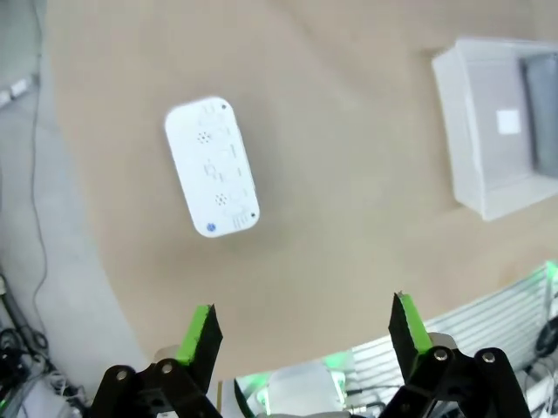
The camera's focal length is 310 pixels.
The spot at pixel 393,100 and the box located at 490,152 sit about 17.7 centimetres from each other.
The spot at pixel 45,368 and the spot at pixel 533,382 sit about 232.6 centimetres from each other.
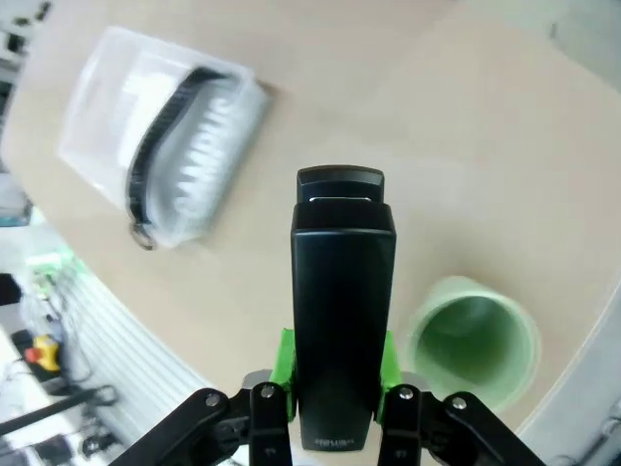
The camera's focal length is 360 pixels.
The spot at pixel 223,223 and the black stapler located at 341,294 sit about 37.7 centimetres from each other.
The spot at pixel 243,284 and the spot at pixel 589,45 sit about 50.4 centimetres from each other.
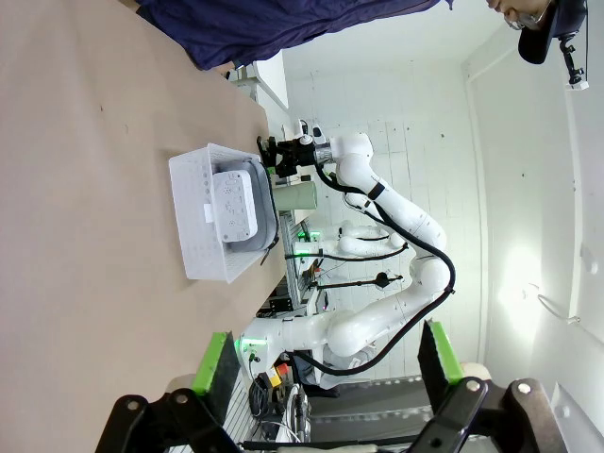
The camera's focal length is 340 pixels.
The spot at pixel 519,68 and the spot at pixel 235,312 sit about 301.5 centimetres from each other.
The spot at pixel 192,40 and the spot at pixel 473,344 sit about 449.0 centimetres from each other.
